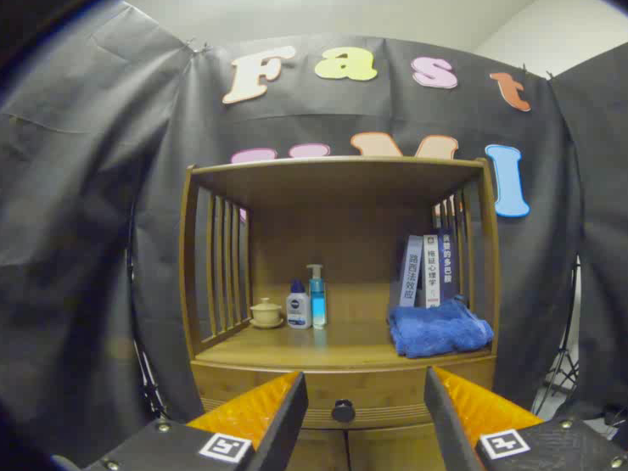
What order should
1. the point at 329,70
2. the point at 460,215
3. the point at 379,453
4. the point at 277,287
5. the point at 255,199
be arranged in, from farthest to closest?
the point at 329,70 > the point at 277,287 > the point at 255,199 > the point at 460,215 > the point at 379,453

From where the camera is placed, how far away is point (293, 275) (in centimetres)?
78.4

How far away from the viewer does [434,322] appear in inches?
17.15

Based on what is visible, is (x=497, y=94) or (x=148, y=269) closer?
(x=148, y=269)

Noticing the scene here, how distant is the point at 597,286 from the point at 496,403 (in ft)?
3.833

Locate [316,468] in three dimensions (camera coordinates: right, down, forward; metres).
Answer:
(-0.030, 0.509, 0.352)

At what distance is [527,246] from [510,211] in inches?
6.11

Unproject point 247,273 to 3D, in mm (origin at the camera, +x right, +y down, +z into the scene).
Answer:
(-191, 118, 765)

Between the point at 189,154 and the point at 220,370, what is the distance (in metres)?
0.755

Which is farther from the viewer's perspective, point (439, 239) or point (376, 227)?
point (376, 227)

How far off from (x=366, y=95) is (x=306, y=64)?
0.983 feet

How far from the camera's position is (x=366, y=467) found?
0.343m

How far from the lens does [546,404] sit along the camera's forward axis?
0.746 m

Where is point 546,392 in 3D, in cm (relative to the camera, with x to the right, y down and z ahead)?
(102.9, 80.6, 72.0)

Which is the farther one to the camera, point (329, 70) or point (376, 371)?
point (329, 70)

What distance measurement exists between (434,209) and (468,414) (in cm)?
77.3

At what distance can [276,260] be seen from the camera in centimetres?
79.4

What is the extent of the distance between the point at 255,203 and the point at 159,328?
0.526 metres

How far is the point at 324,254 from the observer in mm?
786

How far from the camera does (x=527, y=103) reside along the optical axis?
2.706 feet

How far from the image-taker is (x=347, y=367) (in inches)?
15.51

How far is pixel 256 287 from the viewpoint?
787mm

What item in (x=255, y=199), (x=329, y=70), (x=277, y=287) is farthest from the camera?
(x=329, y=70)
